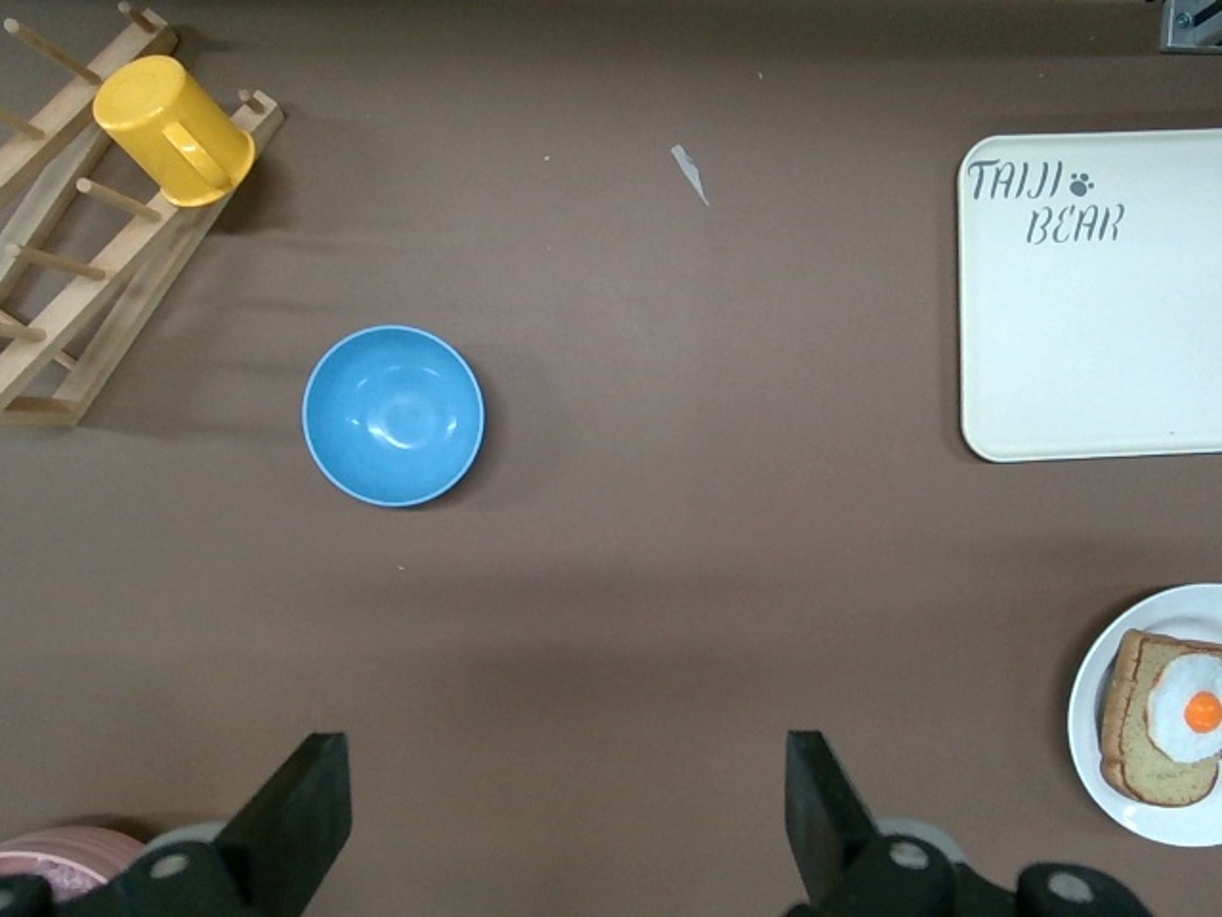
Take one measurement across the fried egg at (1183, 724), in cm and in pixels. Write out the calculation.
True span ≈ 8.9 cm
Edge pixels: (1183, 656), (1183, 763)
Span in the image = 763 - 656 = 107 px
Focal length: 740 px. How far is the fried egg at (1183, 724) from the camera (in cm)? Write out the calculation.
Distance from the camera = focal length × true span / span in the image = 740 × 8.9 / 107 = 61.6 cm
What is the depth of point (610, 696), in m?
0.618
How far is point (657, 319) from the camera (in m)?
0.602
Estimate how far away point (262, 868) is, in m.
0.115
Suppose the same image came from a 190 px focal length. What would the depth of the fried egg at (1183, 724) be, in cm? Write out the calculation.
Distance from the camera = focal length × true span / span in the image = 190 × 8.9 / 107 = 15.8 cm
